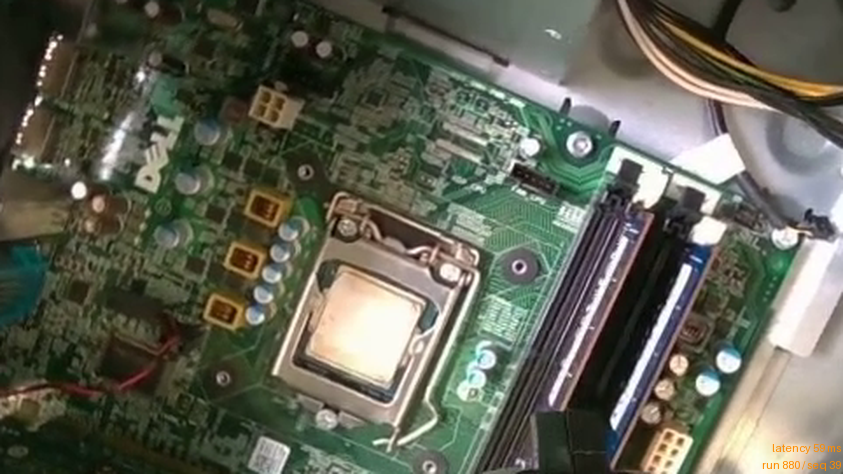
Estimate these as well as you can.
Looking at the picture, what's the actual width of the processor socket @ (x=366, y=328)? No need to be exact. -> Around 5 centimeters across.
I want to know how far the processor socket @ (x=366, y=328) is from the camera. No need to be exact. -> 22 centimeters or so.
